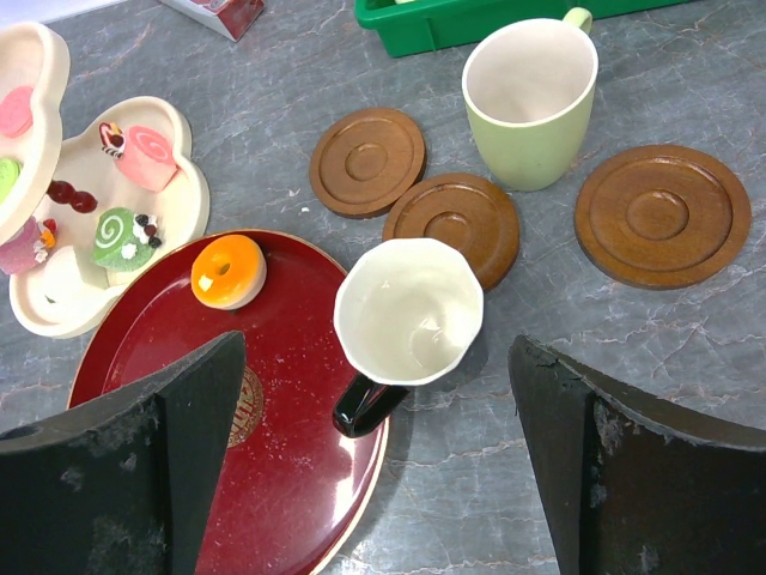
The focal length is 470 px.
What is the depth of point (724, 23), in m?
0.369
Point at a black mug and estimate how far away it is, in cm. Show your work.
Pixel: (409, 314)
Edge pixels: (338, 337), (474, 338)
Size in pixels = √((474 - 338)² + (338 - 337)²) = 136 px
Physical size ≈ 7.4 cm
Distance = focal length × physical size / size in pixels = 470 × 7.4 / 136 = 25.6 cm
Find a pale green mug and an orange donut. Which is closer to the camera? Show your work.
Pale green mug: at (529, 96), depth ≈ 34.8 cm
Orange donut: at (229, 271), depth ≈ 39.7 cm
Comparison: 34.8 < 39.7
Answer: pale green mug
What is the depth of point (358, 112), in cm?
43.9
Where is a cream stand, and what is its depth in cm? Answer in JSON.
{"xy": [48, 318], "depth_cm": 48.4}
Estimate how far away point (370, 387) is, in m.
0.264
